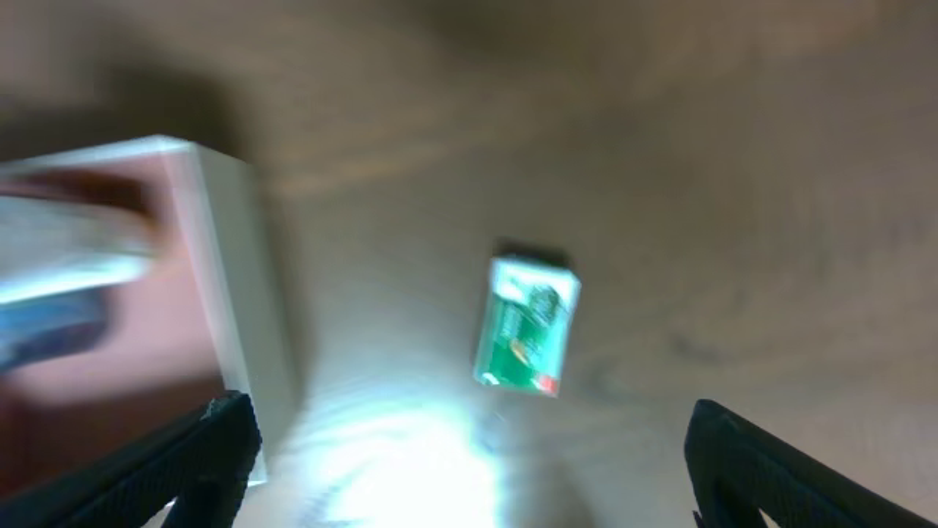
Relative to the gripper, the green packet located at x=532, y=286 is on the right.
In the gripper's forward direction, the gap from the tips to the green packet measures 8.6 in.
